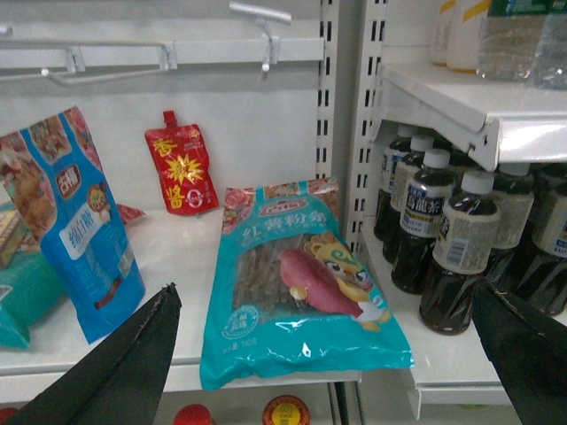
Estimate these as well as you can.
Query: Guess how far the blue bag located at column 75, row 213 is from the lens.
[A] 34.8 cm
[B] 50.2 cm
Result: A
Query: Which of these is closer to the viewer: the teal snack bag located at column 301, row 283 or the spot at pixel column 310, row 95?
[A] the teal snack bag located at column 301, row 283
[B] the spot at pixel column 310, row 95
Result: A
Query: Tell me how far it is between the teal snack bag located at column 301, row 283 and the red pouch located at column 182, row 169.
[A] 32.2 cm
[B] 67.1 cm
Result: A
Query: What depth does the camera see the red pouch located at column 182, row 169 at?
[A] 123.0 cm
[B] 59.7 cm
Result: B
Query: Find the distance between the blue bag located at column 75, row 213 and the spot at pixel column 123, row 359.
[A] 65.1 cm
[B] 16.8 cm
[C] 33.1 cm
[D] 128.0 cm
Result: C
Query: Give me the range from the camera to the spot at pixel column 90, row 81.
[A] 204.1 cm
[B] 53.5 cm
[C] 398.9 cm
[D] 104.5 cm
Result: B
Query: Could you tell me how far apart the spot at pixel column 505, row 245 and the spot at pixel column 144, row 318 really are?
[A] 47.1 cm
[B] 28.0 cm
[C] 16.7 cm
[D] 79.1 cm
Result: A
